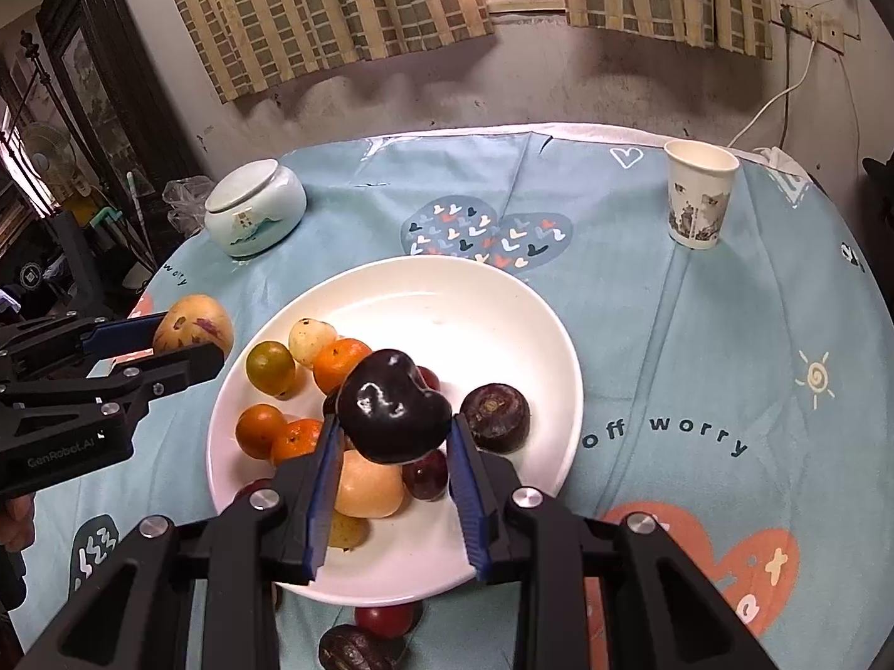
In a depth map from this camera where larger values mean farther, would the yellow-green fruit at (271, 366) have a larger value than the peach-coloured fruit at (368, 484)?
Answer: yes
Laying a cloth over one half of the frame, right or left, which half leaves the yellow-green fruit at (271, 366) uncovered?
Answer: right
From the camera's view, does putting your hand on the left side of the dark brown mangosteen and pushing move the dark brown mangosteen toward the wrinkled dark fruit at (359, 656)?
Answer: no
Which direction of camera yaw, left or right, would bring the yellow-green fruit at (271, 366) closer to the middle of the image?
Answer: left
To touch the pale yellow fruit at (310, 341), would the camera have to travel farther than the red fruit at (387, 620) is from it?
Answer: yes
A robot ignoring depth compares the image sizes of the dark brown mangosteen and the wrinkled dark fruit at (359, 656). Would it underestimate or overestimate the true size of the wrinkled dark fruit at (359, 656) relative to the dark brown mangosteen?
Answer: overestimate
